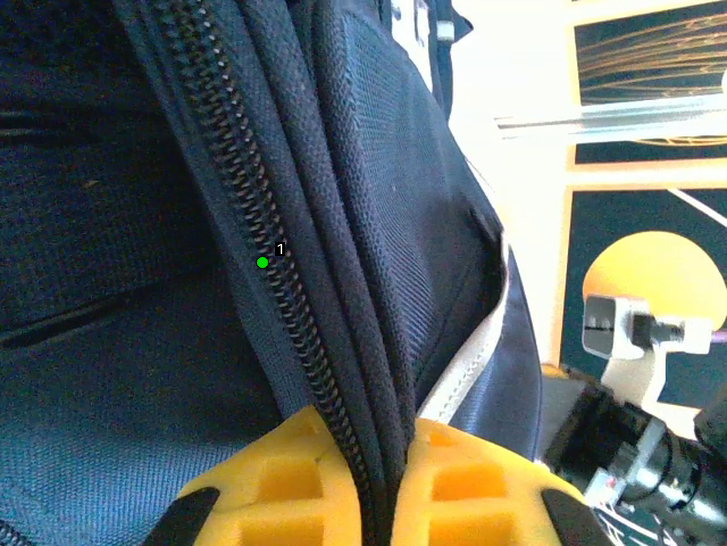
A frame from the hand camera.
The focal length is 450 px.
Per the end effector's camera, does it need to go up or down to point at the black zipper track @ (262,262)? up
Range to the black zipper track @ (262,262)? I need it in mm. 67 mm
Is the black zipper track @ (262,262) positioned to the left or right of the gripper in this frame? left
